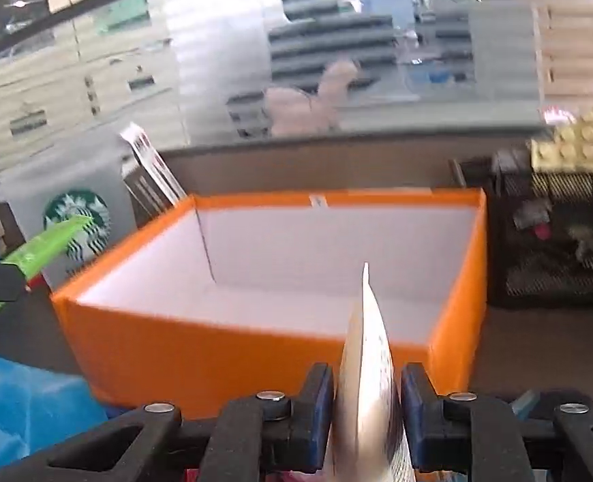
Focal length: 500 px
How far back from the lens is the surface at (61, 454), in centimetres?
7.3
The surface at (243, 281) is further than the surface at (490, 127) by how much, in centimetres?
7.2
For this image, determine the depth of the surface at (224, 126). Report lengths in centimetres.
58.6
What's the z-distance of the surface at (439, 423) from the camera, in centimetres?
9.2
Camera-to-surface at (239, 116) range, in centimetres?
57.2
